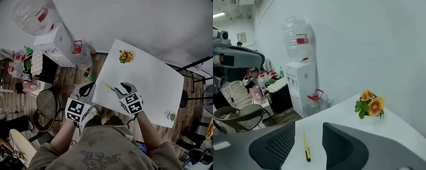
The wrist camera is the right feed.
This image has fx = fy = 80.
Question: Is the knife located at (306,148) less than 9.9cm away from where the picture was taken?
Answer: No.

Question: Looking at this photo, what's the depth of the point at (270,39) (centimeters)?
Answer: Roughly 156.2cm.

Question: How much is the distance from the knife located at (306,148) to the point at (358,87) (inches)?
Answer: Roughly 25.4in.

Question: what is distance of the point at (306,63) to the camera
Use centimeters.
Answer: Roughly 86.4cm.

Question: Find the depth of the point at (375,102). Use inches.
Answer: Roughly 9.0in.

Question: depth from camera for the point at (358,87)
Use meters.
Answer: Roughly 0.680m.

